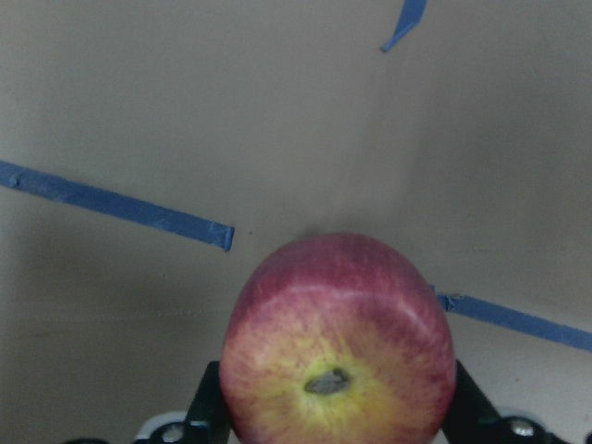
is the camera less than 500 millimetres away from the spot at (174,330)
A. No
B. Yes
B.
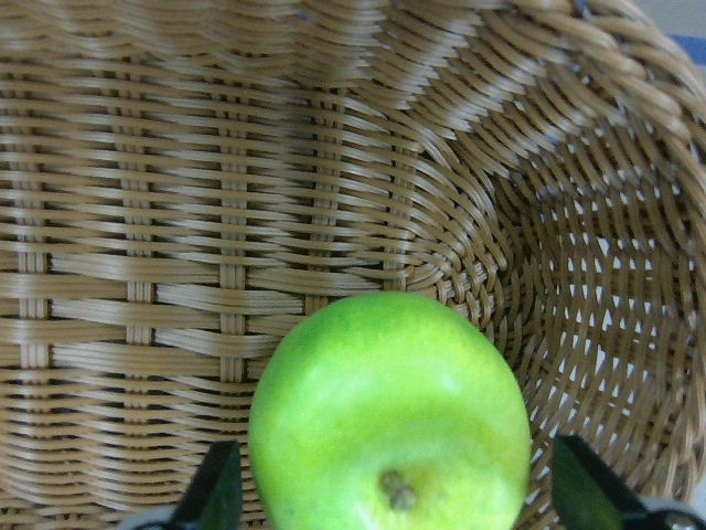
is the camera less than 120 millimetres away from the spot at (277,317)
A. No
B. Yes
A.
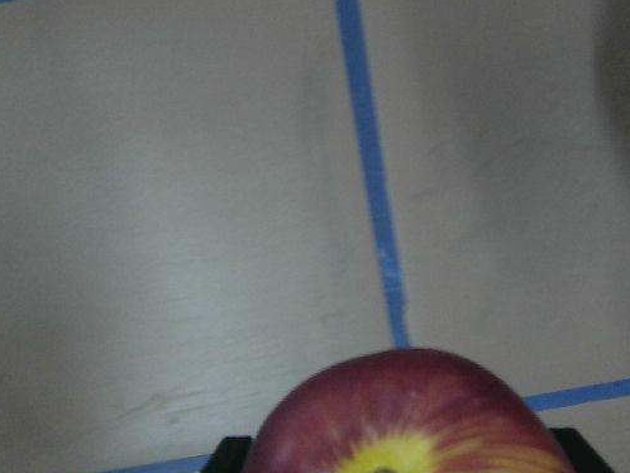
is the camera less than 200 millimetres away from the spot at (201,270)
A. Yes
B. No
B.
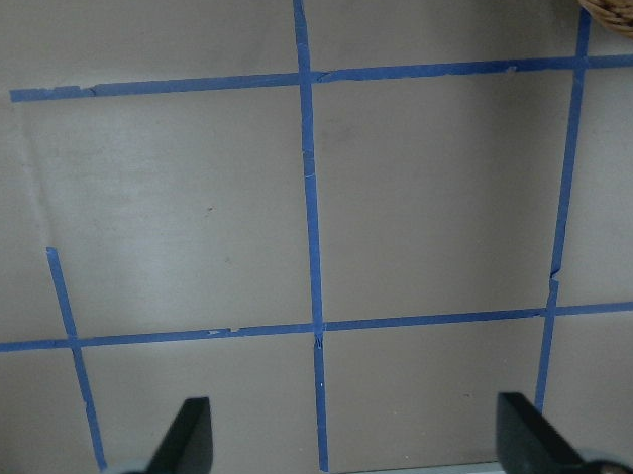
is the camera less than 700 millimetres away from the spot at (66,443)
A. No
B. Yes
B.
